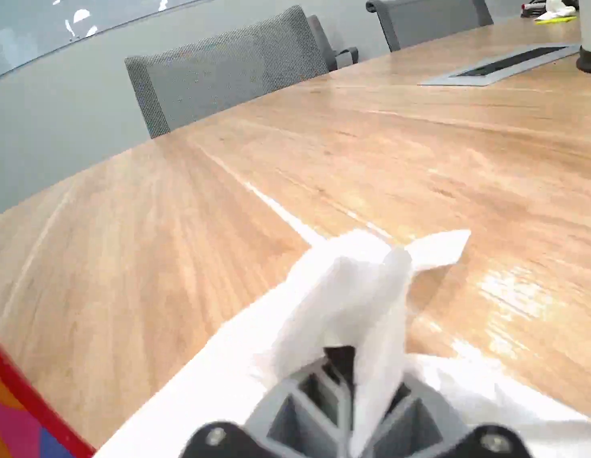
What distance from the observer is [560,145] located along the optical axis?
0.210 metres

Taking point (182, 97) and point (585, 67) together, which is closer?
point (585, 67)

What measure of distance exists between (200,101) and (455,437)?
97.6 cm

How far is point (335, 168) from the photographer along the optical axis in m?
0.295

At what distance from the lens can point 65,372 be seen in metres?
0.174

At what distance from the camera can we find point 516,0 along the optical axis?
50.17 inches

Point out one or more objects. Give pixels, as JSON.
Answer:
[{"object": "thin white paper tissue", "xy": [346, 298]}]

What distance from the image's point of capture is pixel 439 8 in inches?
44.65

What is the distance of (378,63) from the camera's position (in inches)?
32.47

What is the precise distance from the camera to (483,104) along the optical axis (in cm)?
33.2

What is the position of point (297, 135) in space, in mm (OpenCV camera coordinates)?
(1, -101, 427)

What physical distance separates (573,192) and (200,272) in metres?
0.193

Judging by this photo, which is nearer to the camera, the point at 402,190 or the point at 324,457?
the point at 324,457

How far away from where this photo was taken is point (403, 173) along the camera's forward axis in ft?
0.805

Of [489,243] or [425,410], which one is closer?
[425,410]

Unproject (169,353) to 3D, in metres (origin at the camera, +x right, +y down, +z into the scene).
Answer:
(-0.052, 0.050, 0.160)

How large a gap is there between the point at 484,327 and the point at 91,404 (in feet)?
0.487

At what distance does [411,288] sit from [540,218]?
2.68 inches
